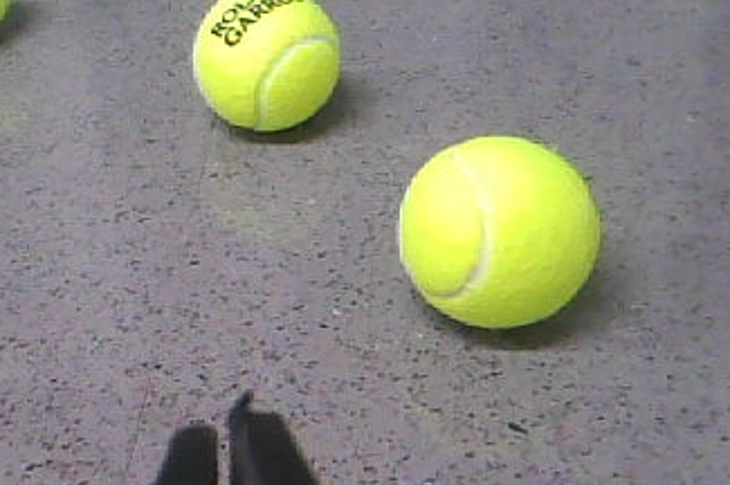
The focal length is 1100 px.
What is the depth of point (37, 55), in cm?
60.4
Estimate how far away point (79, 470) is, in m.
0.353
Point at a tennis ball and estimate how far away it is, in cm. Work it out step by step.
Pixel: (499, 225)
Edge pixels: (398, 232), (600, 232)
Size in pixels = 600 − 398 = 202 px
Physical size ≈ 6.6 cm
Distance = focal length × physical size ÷ size in pixels = 1100 × 6.6 ÷ 202 = 35.9 cm
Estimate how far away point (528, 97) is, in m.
0.526
